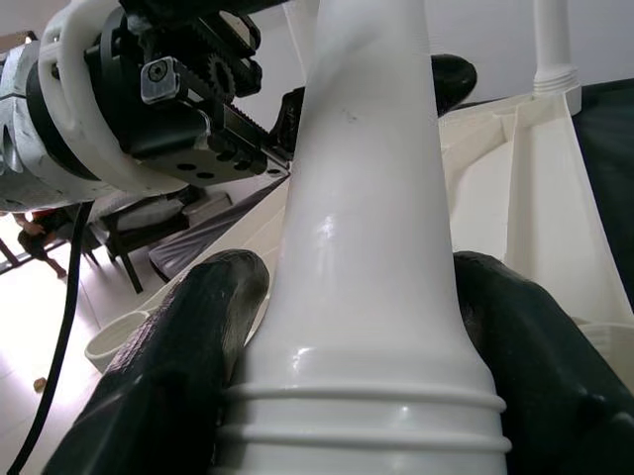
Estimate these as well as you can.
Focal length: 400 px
Which sits in front relative to the camera, the surface at (x=304, y=271) or the surface at (x=352, y=50)?
A) the surface at (x=352, y=50)
B) the surface at (x=304, y=271)
B
How far is the surface at (x=296, y=224) from me, looking through this camera?
A) 83 millimeters
B) 47 millimeters
C) 15 millimeters
D) 27 millimeters
A
I'd like the distance from the camera to the surface at (x=119, y=120).
A) 176 millimeters
B) 122 millimeters
B
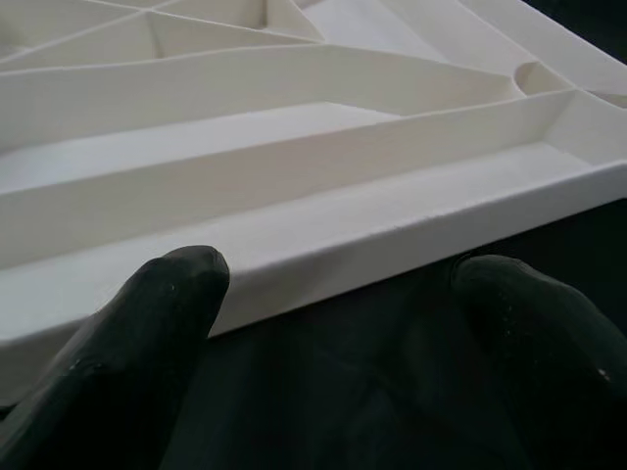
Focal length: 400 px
Which sits in front relative to the camera, the surface at (x=291, y=364) or the surface at (x=517, y=347)?
A) the surface at (x=291, y=364)
B) the surface at (x=517, y=347)
B
How far is the surface at (x=190, y=301) from me, looking through this camera?
A) 76 millimeters
B) 47 millimeters
A
I'd like the distance from the camera to the surface at (x=385, y=415).
A) 128 millimeters
B) 179 millimeters
A
